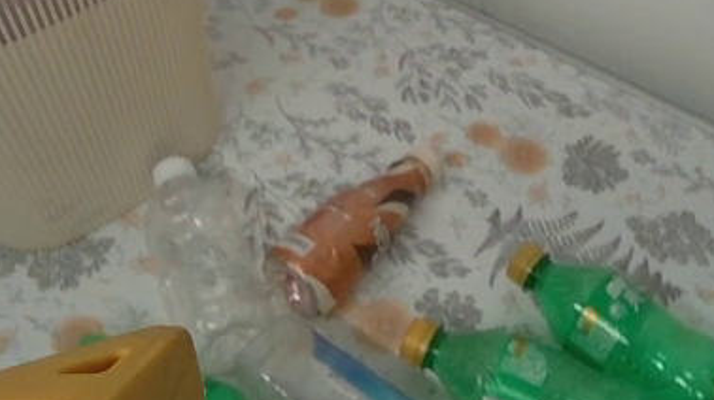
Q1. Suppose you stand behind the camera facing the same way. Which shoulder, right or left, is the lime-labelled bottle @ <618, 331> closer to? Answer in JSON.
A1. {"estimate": "right"}

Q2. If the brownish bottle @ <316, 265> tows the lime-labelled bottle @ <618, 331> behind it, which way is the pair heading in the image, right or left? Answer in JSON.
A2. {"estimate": "left"}

